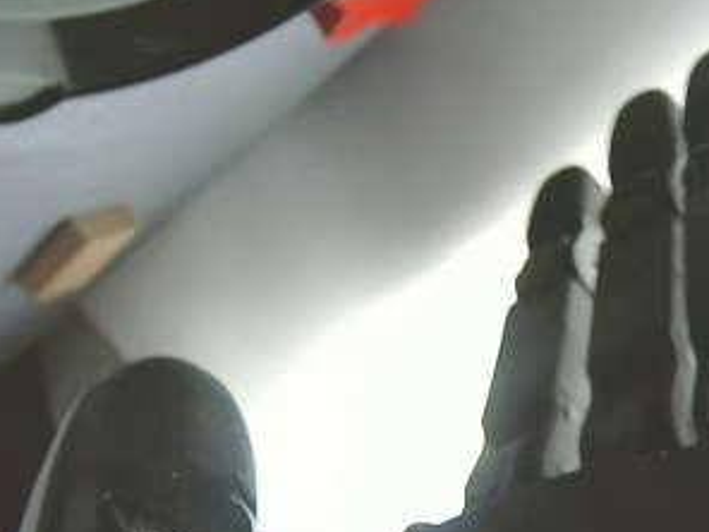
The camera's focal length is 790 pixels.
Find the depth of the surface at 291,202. Approx. 435 millimetres.
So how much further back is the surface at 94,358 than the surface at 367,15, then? Approx. 234 millimetres.
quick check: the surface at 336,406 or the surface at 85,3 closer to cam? The surface at 85,3.
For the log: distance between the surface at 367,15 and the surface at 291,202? Approx. 145 millimetres.
